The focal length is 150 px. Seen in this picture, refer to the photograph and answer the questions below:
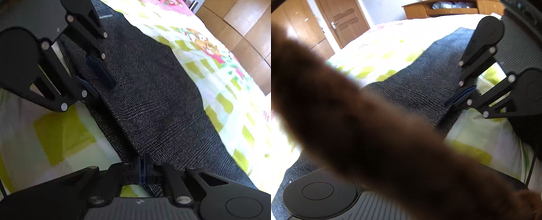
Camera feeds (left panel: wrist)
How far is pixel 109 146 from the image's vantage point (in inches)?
5.55

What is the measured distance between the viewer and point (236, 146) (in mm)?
229

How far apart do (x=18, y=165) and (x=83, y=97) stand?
3.50 inches

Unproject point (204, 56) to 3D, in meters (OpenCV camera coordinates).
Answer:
(0.231, -0.186, 0.442)

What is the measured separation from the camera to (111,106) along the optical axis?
16.0 centimetres

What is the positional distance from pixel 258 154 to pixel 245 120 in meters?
0.10

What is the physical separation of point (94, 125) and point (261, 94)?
91.1 cm

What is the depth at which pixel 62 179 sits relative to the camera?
6.7 centimetres

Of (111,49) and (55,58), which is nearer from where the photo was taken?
(55,58)

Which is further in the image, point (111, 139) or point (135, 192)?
point (111, 139)

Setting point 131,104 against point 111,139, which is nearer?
point 111,139

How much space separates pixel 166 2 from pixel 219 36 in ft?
4.51

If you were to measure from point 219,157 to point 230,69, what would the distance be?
49.8 centimetres

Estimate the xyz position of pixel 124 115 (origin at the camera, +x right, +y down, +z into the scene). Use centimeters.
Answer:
(-1.2, 0.5, 16.3)

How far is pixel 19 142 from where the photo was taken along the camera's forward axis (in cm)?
10.3

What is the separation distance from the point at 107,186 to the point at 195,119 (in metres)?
0.19

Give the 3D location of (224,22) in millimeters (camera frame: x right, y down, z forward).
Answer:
(1262, -1305, 1603)

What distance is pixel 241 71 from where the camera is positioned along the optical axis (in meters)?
0.66

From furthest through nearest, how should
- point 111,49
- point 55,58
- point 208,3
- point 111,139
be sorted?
point 208,3
point 111,49
point 111,139
point 55,58

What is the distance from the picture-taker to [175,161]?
0.14 m

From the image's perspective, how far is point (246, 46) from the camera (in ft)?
4.91

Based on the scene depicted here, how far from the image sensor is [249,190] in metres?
0.05

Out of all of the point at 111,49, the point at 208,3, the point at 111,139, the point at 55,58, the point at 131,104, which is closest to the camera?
the point at 55,58
